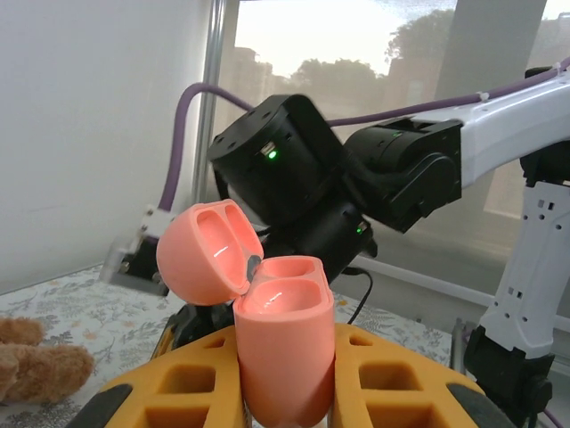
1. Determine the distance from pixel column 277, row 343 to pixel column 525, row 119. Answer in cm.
31.1 centimeters
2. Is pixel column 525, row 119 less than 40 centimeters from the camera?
yes
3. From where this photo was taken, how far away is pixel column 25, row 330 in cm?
47.7 centimeters
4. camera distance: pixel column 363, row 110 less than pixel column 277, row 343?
no
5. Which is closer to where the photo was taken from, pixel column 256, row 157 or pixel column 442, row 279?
pixel column 256, row 157
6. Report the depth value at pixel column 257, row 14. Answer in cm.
90.3 centimeters
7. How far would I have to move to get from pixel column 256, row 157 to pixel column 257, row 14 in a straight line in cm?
85.9 centimeters
